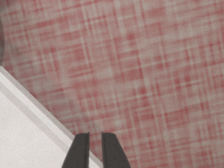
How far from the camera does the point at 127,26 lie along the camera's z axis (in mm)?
201

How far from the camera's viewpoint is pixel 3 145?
0.669 feet

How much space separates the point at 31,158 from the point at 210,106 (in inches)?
8.00

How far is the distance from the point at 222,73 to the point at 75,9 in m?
0.168

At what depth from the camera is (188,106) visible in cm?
21.2

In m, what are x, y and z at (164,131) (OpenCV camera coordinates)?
(0.057, 0.052, 0.214)

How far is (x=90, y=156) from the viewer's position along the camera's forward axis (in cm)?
20.2

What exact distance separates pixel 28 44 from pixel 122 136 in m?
0.142

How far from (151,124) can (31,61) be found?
0.147 meters

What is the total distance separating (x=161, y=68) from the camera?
0.207 m

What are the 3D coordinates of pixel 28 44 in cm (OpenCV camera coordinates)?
(-8.9, -4.3, 19.8)

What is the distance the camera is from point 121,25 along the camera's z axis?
20.1cm

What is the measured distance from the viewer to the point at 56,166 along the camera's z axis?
0.685 ft

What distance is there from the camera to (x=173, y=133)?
0.703 ft
